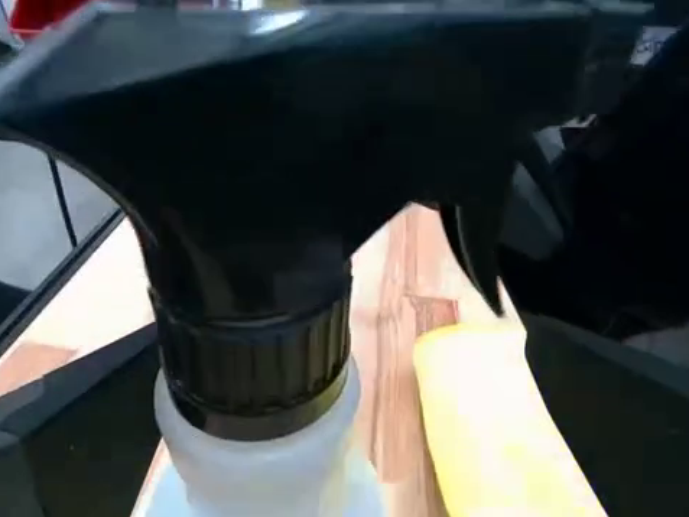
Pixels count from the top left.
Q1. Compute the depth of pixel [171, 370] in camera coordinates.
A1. 7.3 centimetres

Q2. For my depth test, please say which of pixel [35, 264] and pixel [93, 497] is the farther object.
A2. pixel [35, 264]

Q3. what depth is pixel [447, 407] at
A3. 29.7 centimetres

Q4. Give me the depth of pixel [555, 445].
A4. 28.7 centimetres

